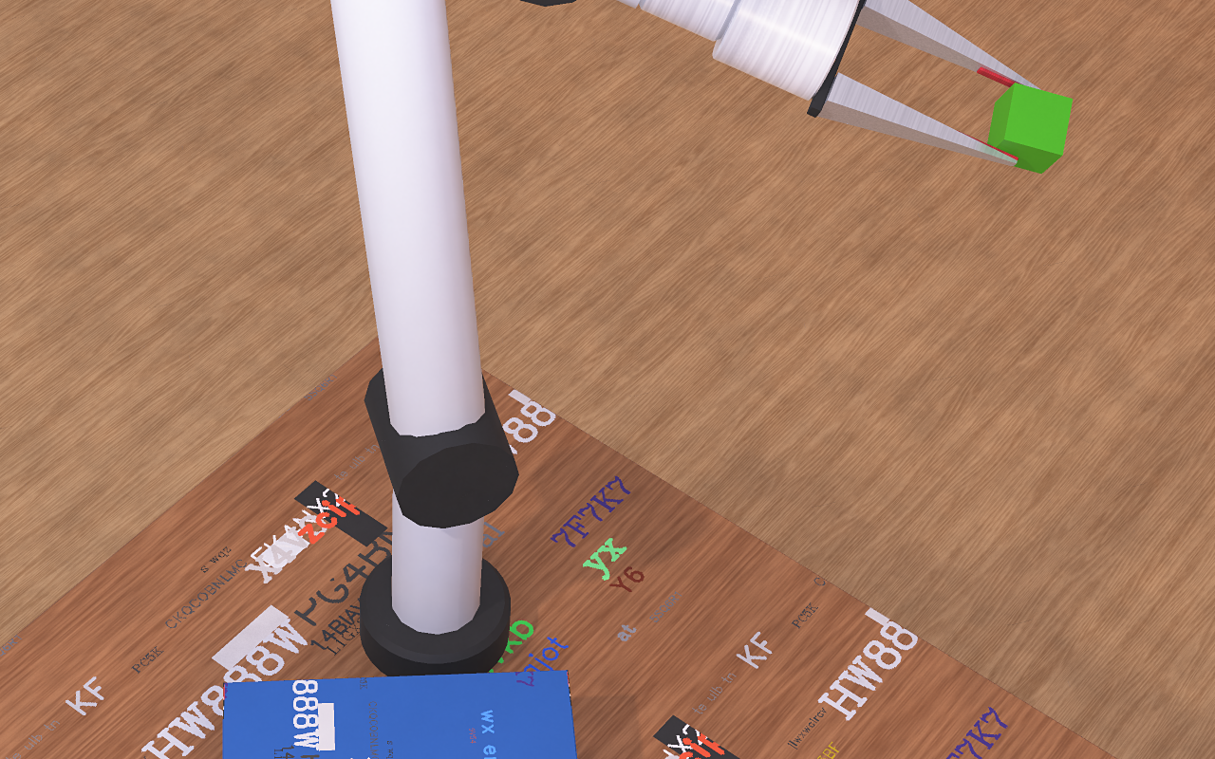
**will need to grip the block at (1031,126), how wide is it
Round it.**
4 cm.

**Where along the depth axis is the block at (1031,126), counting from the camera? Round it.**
141 cm.

